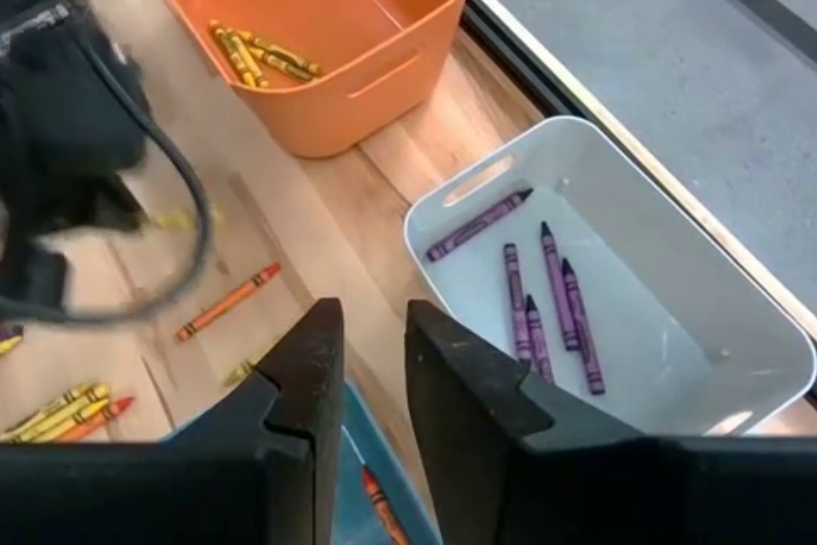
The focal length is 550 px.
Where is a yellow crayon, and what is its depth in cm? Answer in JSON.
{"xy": [2, 347], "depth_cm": 41.8}
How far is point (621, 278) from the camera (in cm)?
37.1
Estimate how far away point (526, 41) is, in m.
0.45
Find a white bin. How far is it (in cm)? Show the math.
Location: (704, 352)
Edges: (551, 357), (688, 219)
Apparent size = √((688 − 551)² + (357 − 219)²) = 194 px
Real size ≈ 11.8 cm
Distance from the camera = focal length × real size ÷ apparent size = 550 × 11.8 ÷ 194 = 33.5 cm
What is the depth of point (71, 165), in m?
0.27
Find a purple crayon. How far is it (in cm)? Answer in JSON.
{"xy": [467, 231], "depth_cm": 39.4}
